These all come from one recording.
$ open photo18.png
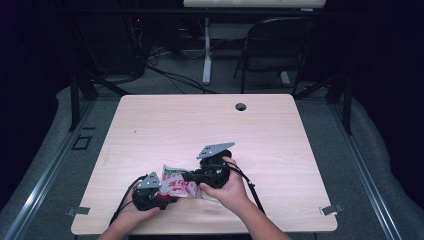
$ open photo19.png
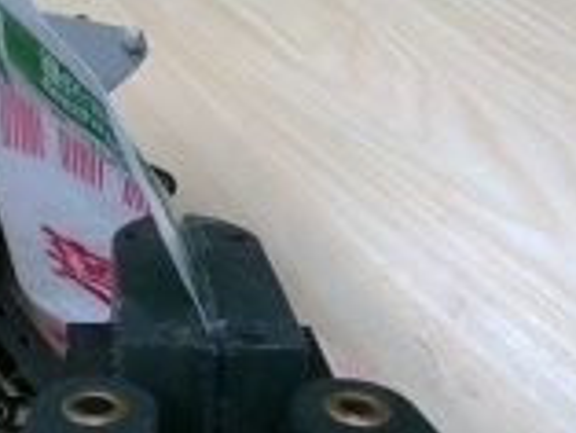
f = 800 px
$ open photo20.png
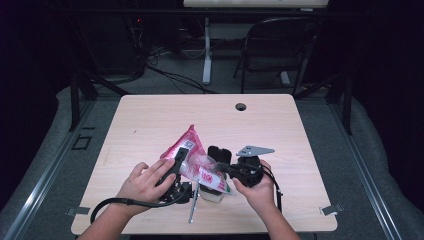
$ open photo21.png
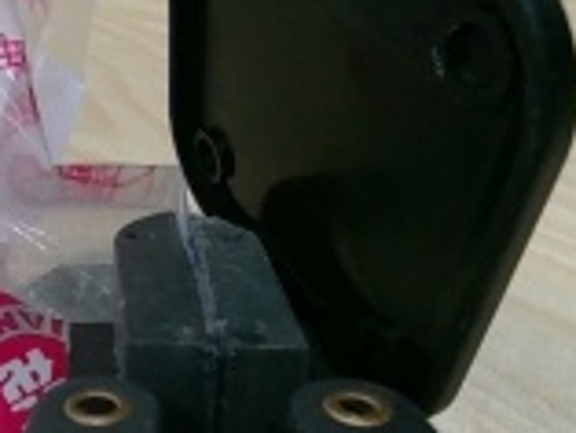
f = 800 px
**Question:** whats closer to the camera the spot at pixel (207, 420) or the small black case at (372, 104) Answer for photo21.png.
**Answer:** The spot at pixel (207, 420) is closest.

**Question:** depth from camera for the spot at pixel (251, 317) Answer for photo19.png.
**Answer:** It's about 8.4 centimeters away.

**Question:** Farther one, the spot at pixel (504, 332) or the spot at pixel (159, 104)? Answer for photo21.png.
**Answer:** The spot at pixel (159, 104) is further.

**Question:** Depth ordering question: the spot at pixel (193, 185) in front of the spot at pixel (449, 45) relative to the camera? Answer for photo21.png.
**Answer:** Nope

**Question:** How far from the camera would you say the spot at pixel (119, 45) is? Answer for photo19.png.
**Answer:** 17.4 centimeters or so.

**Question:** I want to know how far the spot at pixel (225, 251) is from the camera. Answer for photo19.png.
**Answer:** Somewhere near 10.2 centimeters.

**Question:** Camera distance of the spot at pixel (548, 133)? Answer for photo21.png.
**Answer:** Somewhere near 8.0 centimeters.

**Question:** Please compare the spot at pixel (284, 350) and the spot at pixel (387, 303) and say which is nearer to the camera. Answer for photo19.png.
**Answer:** It's the spot at pixel (284, 350).

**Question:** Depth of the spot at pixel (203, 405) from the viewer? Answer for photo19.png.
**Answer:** About 8.0 centimeters.

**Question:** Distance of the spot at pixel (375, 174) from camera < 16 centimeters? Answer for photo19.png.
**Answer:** Nope

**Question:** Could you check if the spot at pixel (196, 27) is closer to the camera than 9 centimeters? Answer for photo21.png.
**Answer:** Nope

